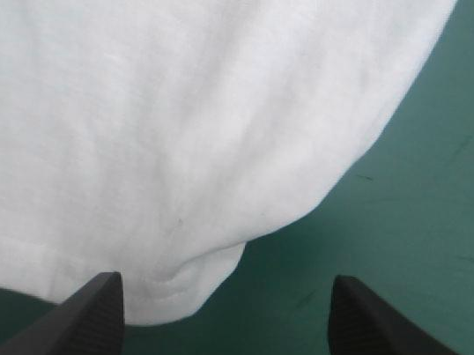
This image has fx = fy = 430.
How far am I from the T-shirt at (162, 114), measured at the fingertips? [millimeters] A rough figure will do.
72 mm.
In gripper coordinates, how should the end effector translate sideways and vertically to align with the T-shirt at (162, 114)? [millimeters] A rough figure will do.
Left: 23 mm, then up: 43 mm.
